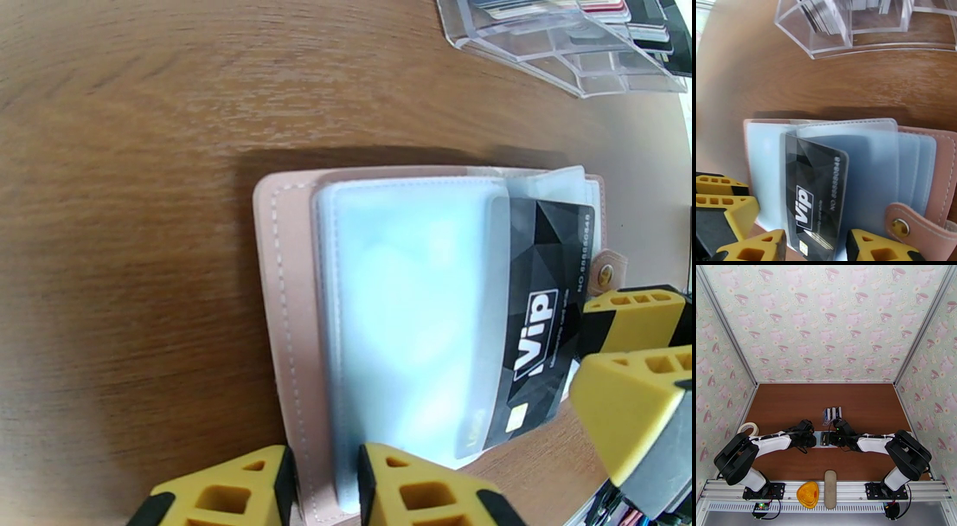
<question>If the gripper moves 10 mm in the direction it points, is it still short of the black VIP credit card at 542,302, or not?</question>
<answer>Yes</answer>
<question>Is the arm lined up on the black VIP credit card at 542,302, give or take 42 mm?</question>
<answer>No</answer>
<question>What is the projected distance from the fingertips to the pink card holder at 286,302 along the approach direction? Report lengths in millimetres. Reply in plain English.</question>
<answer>Something like 8 mm.</answer>
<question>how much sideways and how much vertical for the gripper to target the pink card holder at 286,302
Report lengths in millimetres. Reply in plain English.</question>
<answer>That's 12 mm left and 43 mm up.</answer>
